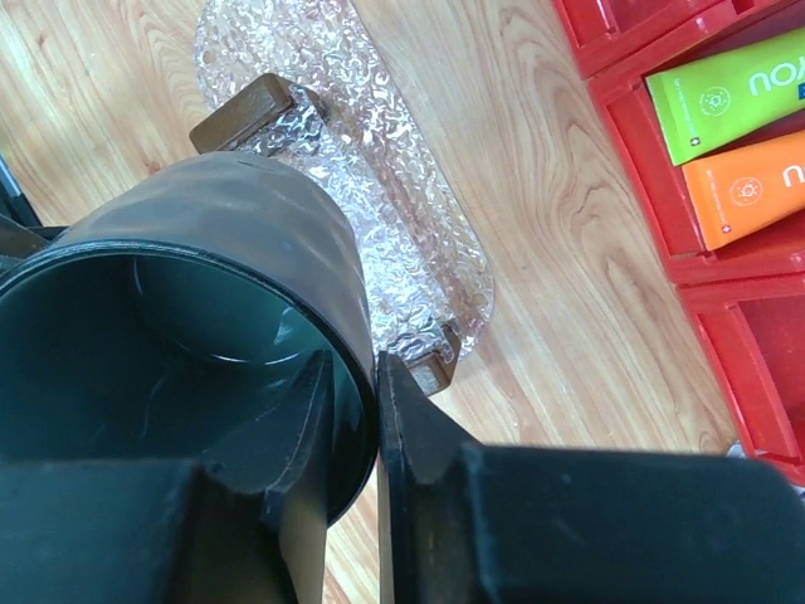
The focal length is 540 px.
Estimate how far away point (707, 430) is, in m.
0.333
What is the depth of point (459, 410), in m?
0.374
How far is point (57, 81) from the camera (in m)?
0.403
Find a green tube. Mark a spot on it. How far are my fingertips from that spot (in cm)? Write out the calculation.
Where the fingertips would meet: pixel (331, 364), depth ≈ 14.9 cm
Green tube: pixel (733, 91), depth ≈ 25.6 cm
Ahead = object depth − fingertip depth = 25.6 − 14.9 = 10.7 cm
Right of the fingertips ≈ 18.8 cm
Down from the fingertips ≈ -11.7 cm
Straight-line distance = √(ahead² + right² + down²) = √(10.7² + 18.8² + (-11.7)²) = 24.6 cm
